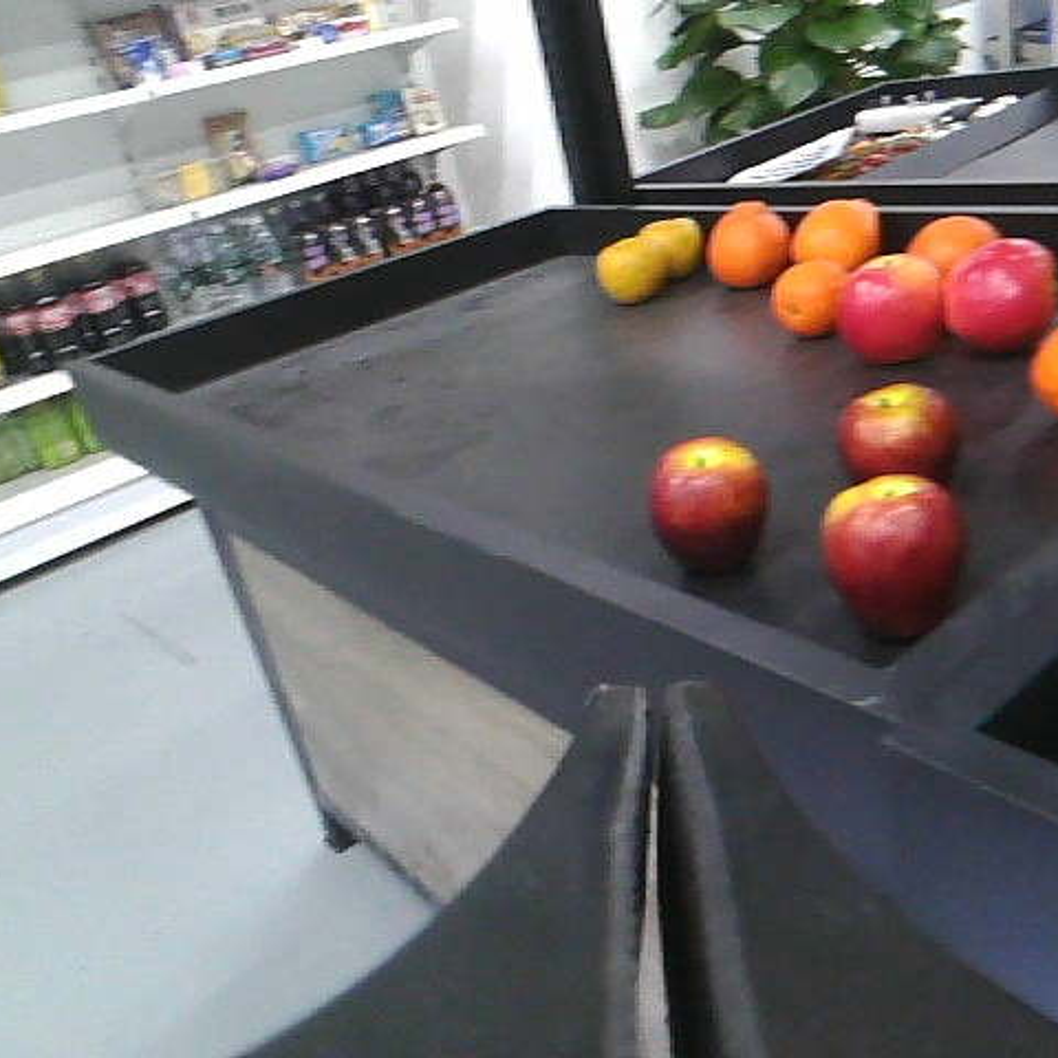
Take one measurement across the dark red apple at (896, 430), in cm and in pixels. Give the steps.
Real size: about 7.3 cm
Opposite edges: (838, 429), (957, 432)
Apparent size = sqrt((957 - 838)^2 + (432 - 429)^2) = 119 px
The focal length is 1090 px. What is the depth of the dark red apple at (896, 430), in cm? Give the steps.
Distance = focal length * real size / apparent size = 1090 * 7.3 / 119 = 66.9 cm
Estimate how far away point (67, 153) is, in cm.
294.6
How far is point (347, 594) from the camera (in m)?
0.857
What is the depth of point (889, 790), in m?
0.428
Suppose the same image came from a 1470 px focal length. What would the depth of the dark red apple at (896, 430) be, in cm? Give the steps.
Distance = focal length * real size / apparent size = 1470 * 7.3 / 119 = 90.2 cm
